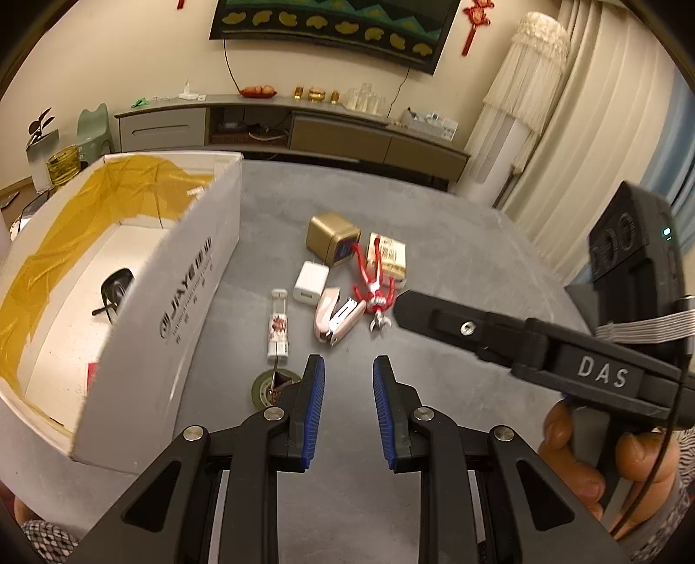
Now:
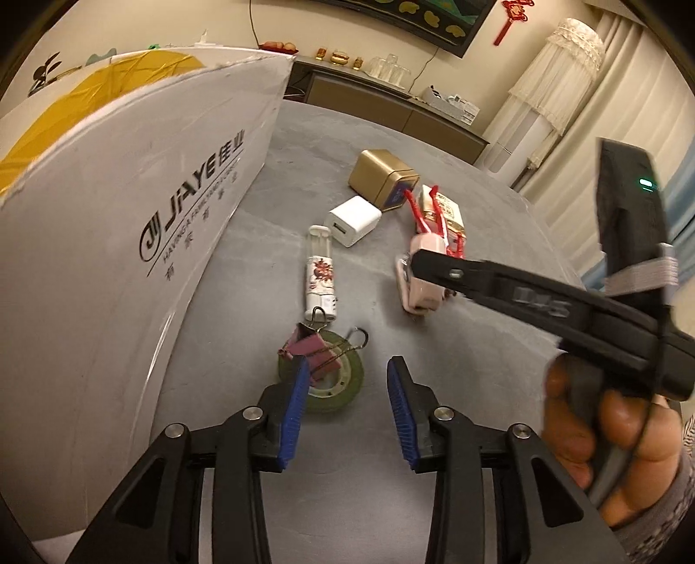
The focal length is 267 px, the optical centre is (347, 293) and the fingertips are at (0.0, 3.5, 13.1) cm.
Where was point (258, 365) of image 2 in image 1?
[240, 392]
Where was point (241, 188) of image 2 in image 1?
[219, 269]
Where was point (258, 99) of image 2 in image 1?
[215, 213]
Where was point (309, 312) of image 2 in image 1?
[268, 355]
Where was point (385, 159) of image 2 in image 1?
[330, 223]
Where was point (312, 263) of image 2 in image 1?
[272, 320]
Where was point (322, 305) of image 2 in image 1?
[277, 349]
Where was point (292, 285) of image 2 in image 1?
[260, 336]
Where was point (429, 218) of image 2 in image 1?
[370, 266]
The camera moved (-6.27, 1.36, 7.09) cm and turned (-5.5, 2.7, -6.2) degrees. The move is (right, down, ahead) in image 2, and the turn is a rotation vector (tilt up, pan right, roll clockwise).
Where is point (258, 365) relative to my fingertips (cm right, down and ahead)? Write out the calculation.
Same point in image 1: (240, 392)
Lens distortion: too large to triangulate
Depth ≈ 13.9 cm
Right of the camera ≈ -4.9 cm
Down from the camera ≈ 4.0 cm
Offset = (right, down, depth) − fingertips = (-4.9, 4.0, 13.9) − (0.0, 3.5, 13.1) = (-4.9, 0.5, 0.8) cm
Would the fingertips close on that exact spot? maybe
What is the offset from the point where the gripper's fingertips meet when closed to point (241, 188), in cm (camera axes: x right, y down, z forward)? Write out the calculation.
Same point in image 1: (219, 269)
Lens distortion: too large to triangulate
Depth ≈ 18.3 cm
Right of the camera ≈ -8.1 cm
Down from the camera ≈ -8.1 cm
Offset = (right, down, depth) − fingertips = (-8.1, -8.1, 18.3) − (0.0, 3.5, 13.1) = (-8.1, -11.6, 5.2) cm
Would the fingertips close on that exact spot? no
